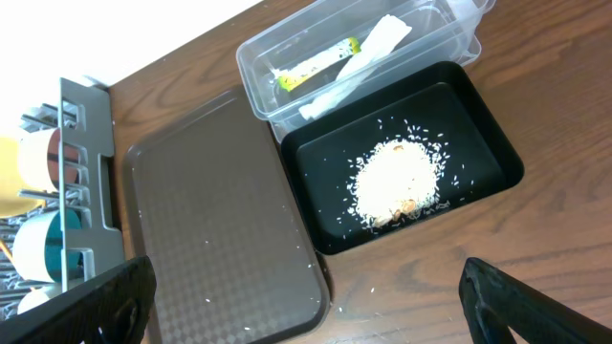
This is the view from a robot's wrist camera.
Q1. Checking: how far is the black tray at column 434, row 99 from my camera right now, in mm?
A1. Its depth is about 441 millimetres.

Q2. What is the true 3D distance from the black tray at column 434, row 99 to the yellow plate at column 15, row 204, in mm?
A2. It's about 725 millimetres.

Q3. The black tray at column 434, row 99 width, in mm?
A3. Just about 190 millimetres.

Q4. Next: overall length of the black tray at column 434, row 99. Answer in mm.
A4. Around 281 millimetres, longest side.

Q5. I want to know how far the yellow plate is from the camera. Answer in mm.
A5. Around 547 millimetres.

